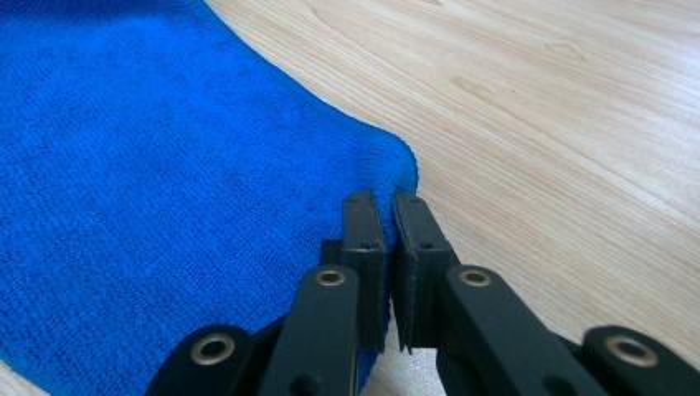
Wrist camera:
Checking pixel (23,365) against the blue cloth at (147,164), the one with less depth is pixel (23,365).
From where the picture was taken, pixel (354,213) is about 92 mm away.
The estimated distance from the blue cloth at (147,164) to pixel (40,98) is 69 mm.
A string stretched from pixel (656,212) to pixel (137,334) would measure 188 mm.
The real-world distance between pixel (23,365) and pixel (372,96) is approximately 152 mm.
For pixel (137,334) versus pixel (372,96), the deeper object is pixel (372,96).
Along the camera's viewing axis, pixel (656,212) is 144 mm out.
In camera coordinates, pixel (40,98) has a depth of 153 mm.
